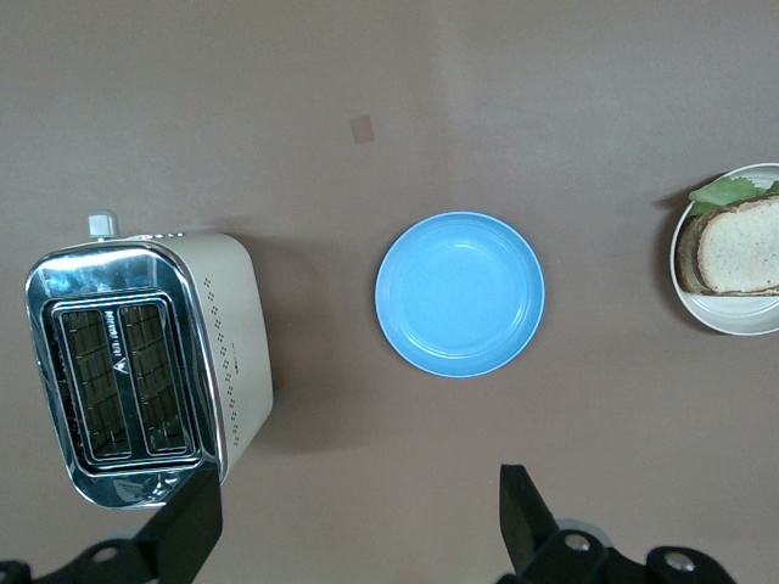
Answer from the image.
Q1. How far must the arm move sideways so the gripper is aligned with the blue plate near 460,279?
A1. Right: 9.1 cm

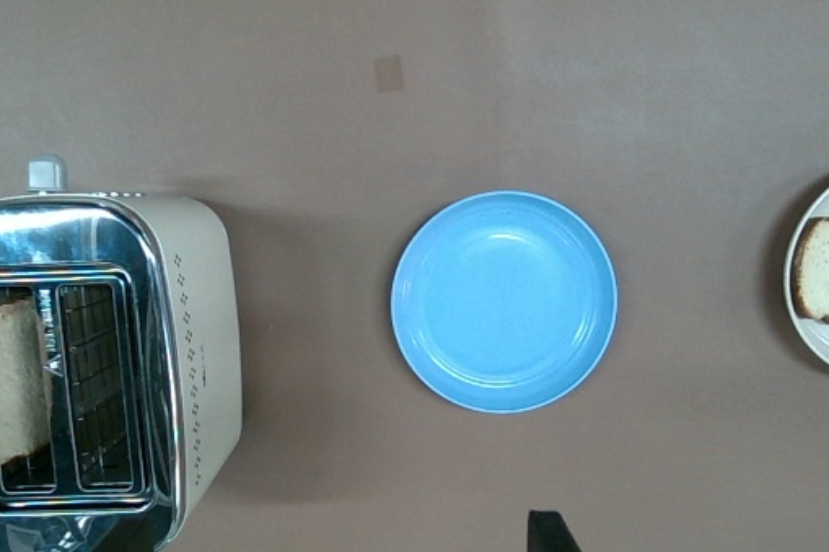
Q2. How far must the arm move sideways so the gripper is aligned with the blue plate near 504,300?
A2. Right: 11.8 cm

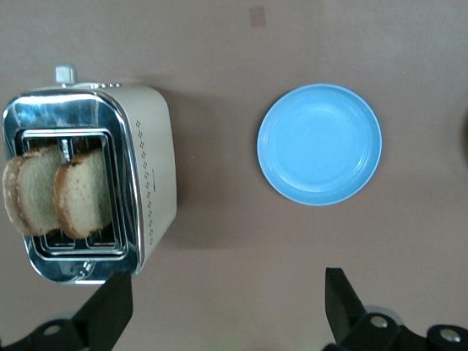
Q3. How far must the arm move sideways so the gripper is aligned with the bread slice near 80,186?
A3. Left: 18.3 cm

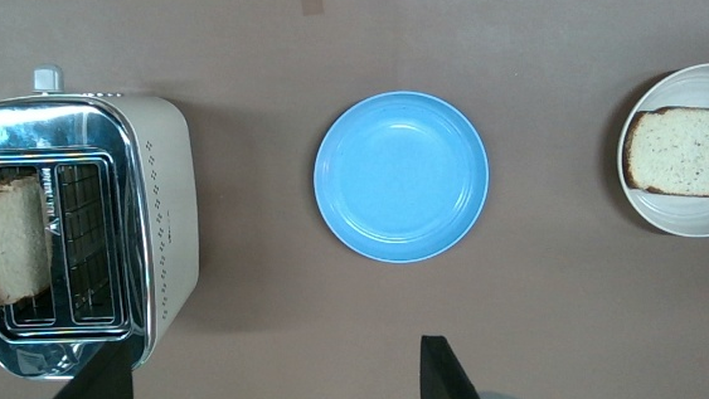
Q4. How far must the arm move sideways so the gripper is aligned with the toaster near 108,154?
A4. Left: 15.4 cm

